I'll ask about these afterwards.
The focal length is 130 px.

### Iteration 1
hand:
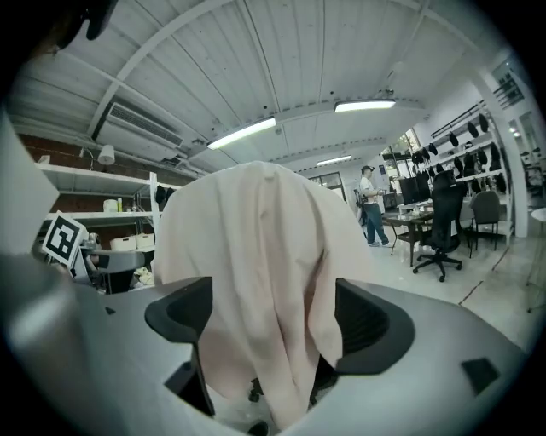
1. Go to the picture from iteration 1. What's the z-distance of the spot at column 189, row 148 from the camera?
Depth: 2.30 metres.
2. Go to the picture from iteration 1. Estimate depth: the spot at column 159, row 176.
Close to 2.02 metres.

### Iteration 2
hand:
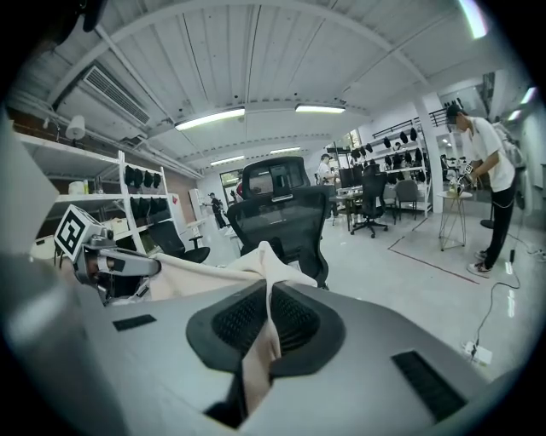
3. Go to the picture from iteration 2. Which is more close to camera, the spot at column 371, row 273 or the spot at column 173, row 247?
The spot at column 371, row 273 is closest.
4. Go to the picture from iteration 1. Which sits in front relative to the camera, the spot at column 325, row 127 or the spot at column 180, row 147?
The closer one is the spot at column 180, row 147.
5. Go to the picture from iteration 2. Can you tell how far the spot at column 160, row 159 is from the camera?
The camera is 2.44 metres from the spot at column 160, row 159.
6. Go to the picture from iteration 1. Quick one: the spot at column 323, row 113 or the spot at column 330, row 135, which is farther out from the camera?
The spot at column 330, row 135 is the farther one.
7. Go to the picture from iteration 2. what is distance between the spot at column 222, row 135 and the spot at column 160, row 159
Close to 1.71 metres.
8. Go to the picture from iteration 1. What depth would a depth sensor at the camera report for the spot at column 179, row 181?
The camera is 2.57 metres from the spot at column 179, row 181.
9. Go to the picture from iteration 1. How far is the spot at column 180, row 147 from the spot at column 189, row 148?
approx 0.20 metres
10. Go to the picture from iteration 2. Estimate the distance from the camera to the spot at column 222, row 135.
That's 3.02 metres.
